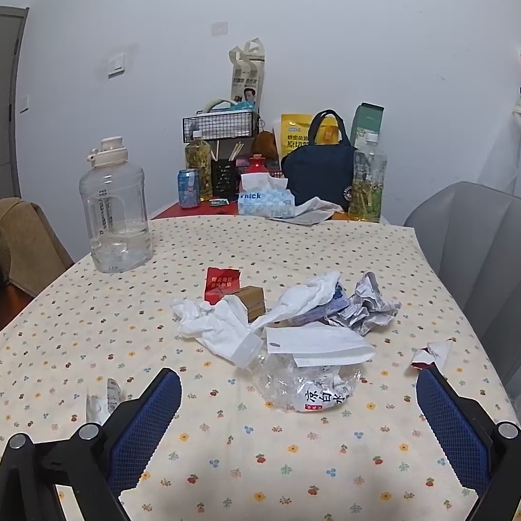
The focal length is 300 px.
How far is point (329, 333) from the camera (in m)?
0.28
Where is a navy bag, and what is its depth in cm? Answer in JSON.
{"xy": [321, 168], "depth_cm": 75.5}
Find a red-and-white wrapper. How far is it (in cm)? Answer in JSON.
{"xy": [431, 355], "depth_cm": 28.5}
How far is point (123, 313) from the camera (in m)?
0.34
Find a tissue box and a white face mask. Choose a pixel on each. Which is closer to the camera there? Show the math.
Tissue box: pixel (266, 202), depth ≈ 68.4 cm
White face mask: pixel (321, 345), depth ≈ 25.4 cm
Depths: 25.4 < 68.4
Closer: white face mask
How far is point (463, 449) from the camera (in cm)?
6.8
